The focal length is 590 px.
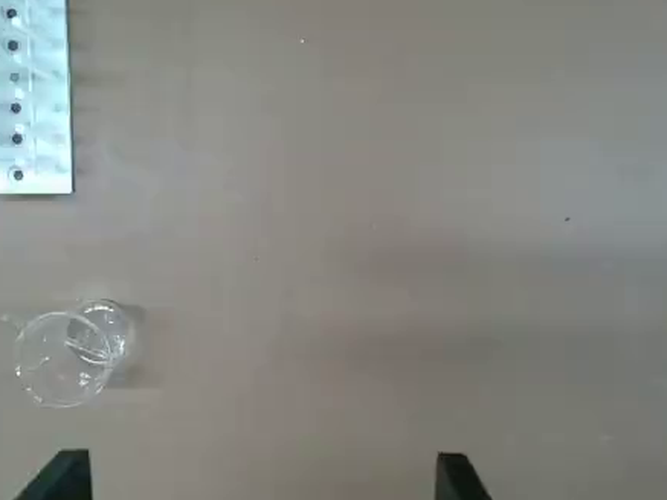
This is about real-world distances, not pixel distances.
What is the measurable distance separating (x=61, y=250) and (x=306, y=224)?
0.762 ft

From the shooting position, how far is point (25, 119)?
1.733 feet

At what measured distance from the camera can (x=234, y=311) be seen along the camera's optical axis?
0.562 metres

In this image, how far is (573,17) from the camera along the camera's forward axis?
575mm

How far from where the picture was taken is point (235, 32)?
0.548 meters

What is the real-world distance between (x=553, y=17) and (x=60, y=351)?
1.853ft

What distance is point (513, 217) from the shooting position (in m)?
0.581

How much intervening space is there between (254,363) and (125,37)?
1.075ft

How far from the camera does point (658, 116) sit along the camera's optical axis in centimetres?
58.7

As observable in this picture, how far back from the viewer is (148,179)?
54.8 centimetres

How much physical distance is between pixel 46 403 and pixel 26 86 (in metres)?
0.299

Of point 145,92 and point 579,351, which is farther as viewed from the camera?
point 579,351

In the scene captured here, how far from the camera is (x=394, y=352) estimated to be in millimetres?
578

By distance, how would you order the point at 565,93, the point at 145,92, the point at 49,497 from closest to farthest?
the point at 49,497
the point at 145,92
the point at 565,93

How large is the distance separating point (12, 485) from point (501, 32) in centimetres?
64.2

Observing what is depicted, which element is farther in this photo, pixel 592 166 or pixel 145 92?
pixel 592 166

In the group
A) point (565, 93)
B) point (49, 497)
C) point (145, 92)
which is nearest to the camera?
point (49, 497)

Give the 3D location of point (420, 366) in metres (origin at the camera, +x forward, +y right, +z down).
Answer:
(0.581, 0.084, 0.114)

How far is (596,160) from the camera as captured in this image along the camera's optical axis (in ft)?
1.917

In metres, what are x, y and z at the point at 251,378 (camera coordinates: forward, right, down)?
(0.567, -0.080, 0.125)

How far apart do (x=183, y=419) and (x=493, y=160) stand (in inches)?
15.32

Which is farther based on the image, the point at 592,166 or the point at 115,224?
the point at 592,166

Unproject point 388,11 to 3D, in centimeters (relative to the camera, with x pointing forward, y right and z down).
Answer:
(55.9, 5.0, -22.1)
